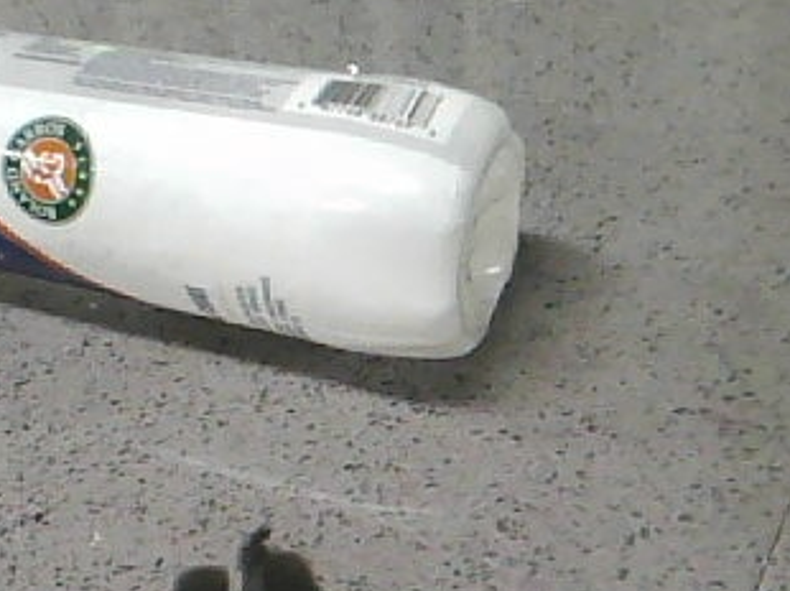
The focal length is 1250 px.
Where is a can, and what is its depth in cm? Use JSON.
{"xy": [327, 207], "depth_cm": 30.5}
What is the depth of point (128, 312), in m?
0.381
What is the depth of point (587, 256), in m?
0.369
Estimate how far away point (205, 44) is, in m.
0.495
